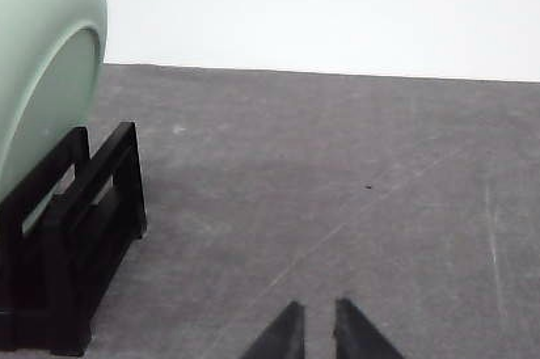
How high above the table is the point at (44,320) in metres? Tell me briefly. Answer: Its height is 0.016 m.
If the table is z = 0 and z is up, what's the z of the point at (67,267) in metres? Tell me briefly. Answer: It's 0.051 m up.
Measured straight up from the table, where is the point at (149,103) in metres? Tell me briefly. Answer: It's 0.000 m up.
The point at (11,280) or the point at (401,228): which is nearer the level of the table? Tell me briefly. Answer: It's the point at (401,228).
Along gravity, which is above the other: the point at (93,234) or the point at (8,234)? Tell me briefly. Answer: The point at (8,234) is higher.
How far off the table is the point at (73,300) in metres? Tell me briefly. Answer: Its height is 0.031 m.
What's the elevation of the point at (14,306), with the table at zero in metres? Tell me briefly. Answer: Its height is 0.022 m.
